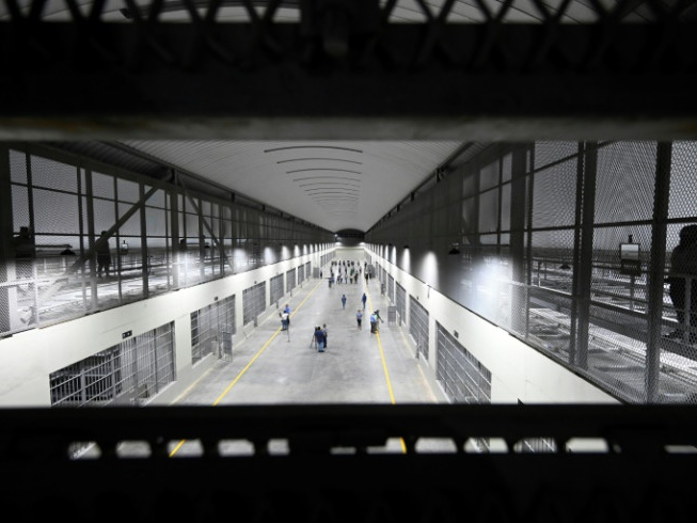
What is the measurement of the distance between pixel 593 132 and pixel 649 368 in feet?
13.9

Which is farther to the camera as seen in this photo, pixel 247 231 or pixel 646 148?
pixel 247 231

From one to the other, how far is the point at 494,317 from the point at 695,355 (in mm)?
4185

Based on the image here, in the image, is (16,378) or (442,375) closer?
(16,378)

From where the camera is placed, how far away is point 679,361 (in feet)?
25.5

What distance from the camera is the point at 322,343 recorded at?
17.7 m

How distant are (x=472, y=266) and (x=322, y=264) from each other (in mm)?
63433

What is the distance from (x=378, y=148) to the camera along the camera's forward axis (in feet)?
43.8

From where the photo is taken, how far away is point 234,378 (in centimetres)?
1504

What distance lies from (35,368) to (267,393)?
7316mm

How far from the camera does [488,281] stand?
30.1 ft

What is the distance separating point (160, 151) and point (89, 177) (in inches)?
98.3

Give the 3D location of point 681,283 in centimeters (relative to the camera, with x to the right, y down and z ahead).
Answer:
(477, 31, 497)

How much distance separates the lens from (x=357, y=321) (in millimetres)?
24740

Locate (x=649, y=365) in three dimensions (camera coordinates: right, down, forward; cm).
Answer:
(387, 134, 445)

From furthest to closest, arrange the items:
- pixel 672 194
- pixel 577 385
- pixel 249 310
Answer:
pixel 249 310 → pixel 577 385 → pixel 672 194

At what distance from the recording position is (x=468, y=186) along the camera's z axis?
36.0ft

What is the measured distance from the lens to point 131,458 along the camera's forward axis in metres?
1.96

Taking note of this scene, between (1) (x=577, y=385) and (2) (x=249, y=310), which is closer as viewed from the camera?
(1) (x=577, y=385)

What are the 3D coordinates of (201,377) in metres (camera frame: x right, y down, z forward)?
(-6.63, 5.21, 15.39)

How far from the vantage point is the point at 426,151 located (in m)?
12.0

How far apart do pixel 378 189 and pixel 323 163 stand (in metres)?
6.28

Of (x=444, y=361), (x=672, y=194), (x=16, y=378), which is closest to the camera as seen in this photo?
(x=672, y=194)
